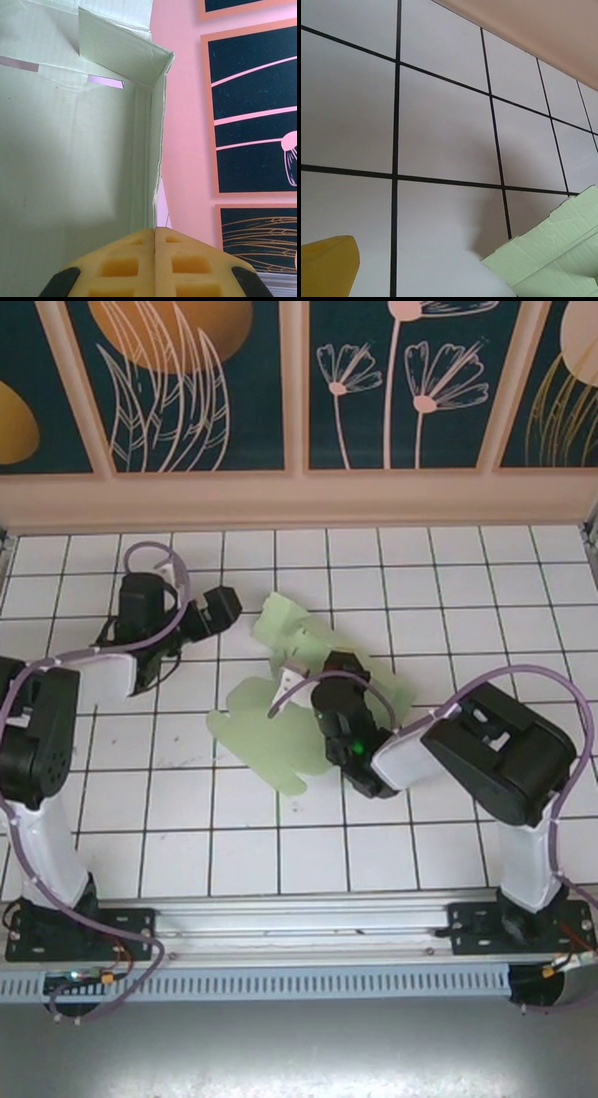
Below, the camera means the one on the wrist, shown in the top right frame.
Q: Which way is the paper box at (566,239), left or right of the gripper jaws? Reply in plain English.
A: The answer is right.
Q: Still short of the paper box at (566,239) after the jaws advance 5 centimeters straight ahead?
A: yes
